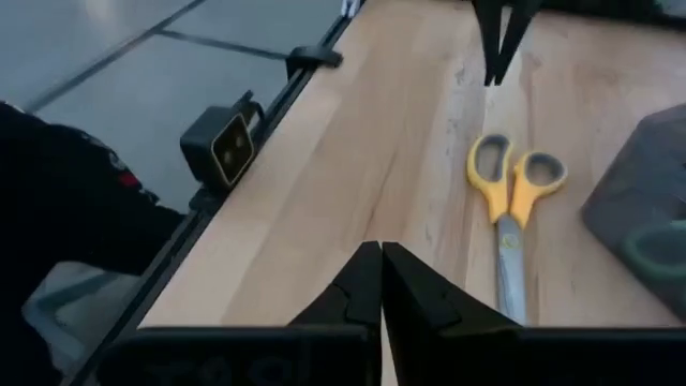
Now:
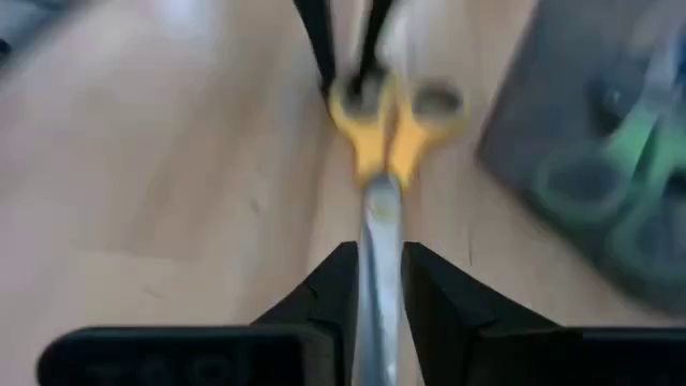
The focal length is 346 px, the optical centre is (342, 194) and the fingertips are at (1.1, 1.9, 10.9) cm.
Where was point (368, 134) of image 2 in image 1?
[495, 188]
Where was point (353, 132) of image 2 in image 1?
[483, 186]
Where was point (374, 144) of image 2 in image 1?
[501, 196]
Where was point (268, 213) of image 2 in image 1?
[437, 244]
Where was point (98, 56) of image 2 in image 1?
[314, 118]
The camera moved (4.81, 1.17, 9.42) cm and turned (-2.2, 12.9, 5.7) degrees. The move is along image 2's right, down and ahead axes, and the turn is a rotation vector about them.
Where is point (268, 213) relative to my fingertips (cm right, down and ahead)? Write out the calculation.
In image 1: (437, 244)
Lens distortion: small
With the camera's turn undone = (437, 244) rotated by (2.2, -12.9, -5.7) degrees = (360, 223)
Parallax in x = 360 - 268 = 92 px
Pixels from centre = 360 - 342 = 18 px
Depth = (focal length × move right - pixels from centre × move ahead) / parallax = (346 × 4.81 - 18 × 9.42) / 92 = (1664.26 - 169.56) / 92 = 1494.7 / 92 = 16.2 cm
Right of the camera = (x - centre x) × depth / focal length = (268 - 342) × 16.2 / 346 = -3.5 cm
Down from the camera = (y - centre y) × depth / focal length = (213 - 194) × 16.2 / 346 = 0.9 cm
Offset = (right, down, depth) - fingertips = (-3.5, 0.9, 16.2) - (1.1, 1.9, 10.9) = (-4.6, -1.0, 5.3) cm
Is that point where the fingertips would close? no
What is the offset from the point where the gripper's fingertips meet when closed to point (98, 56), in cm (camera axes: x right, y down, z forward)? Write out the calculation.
In image 1: (314, 118)
Lens distortion: small
With the camera's turn undone = (314, 118) rotated by (2.2, -12.9, -5.7) degrees = (223, 107)
Parallax in x = 223 - 98 = 125 px
Pixels from centre = 223 - 342 = -119 px
Depth = (focal length × move right - pixels from centre × move ahead) / parallax = (346 × 4.81 - (-119) × 9.42) / 125 = (1664.26 - (-1120.98)) / 125 = 2785.24 / 125 = 22.3 cm
Right of the camera ≈ -16.0 cm
Down from the camera ≈ -9.0 cm
Offset = (right, down, depth) - fingertips = (-16.0, -9.0, 22.3) - (1.1, 1.9, 10.9) = (-17.1, -10.9, 11.4) cm
Is that point where the fingertips would close? no
